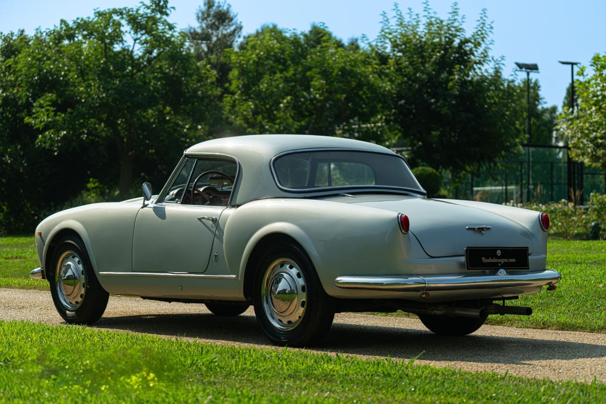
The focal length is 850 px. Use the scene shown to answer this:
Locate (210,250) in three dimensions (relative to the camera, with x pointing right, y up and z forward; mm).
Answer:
(-746, -391, 6863)

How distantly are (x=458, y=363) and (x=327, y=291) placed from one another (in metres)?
1.02

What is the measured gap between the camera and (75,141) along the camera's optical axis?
29.6m

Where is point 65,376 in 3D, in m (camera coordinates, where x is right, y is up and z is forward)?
(-1.26, -0.93, 4.52)

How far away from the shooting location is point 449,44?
3584cm

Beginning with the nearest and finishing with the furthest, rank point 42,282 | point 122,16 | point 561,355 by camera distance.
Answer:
point 561,355 < point 42,282 < point 122,16

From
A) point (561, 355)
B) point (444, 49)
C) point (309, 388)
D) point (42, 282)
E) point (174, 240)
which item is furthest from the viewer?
point (444, 49)

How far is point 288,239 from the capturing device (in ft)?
20.5

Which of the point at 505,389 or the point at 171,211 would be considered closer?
the point at 505,389

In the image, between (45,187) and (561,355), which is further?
(45,187)

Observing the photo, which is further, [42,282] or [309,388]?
[42,282]

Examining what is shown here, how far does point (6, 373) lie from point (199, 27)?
6106cm

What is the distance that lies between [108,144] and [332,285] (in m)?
27.0

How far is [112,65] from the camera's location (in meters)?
28.8

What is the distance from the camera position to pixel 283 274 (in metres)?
6.26

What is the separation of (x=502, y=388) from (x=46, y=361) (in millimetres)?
2595

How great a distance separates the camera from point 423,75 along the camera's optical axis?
3503cm

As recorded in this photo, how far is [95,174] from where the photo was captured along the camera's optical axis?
3259 cm

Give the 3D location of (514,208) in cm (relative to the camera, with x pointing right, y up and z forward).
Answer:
(168, -5, 675)

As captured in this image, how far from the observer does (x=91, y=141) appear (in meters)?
30.6

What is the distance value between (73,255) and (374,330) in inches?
116

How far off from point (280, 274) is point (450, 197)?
35166 mm

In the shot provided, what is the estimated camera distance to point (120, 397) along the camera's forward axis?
13.4 feet
